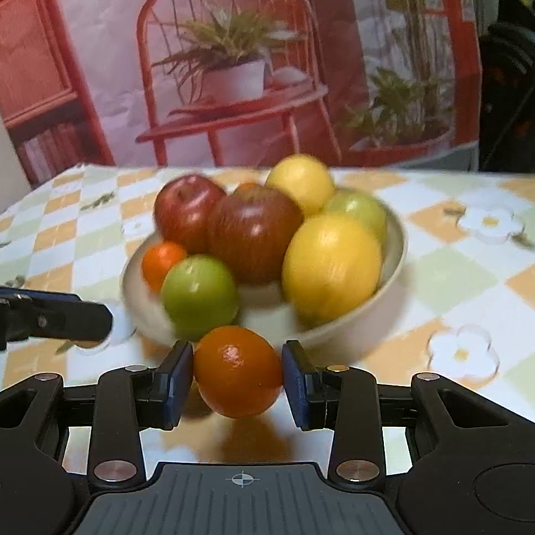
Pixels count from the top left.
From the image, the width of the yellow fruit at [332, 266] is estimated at 5.9 centimeters.
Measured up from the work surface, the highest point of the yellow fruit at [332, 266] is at 5.6 centimeters.
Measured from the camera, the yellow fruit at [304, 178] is 29.3 centimeters away.
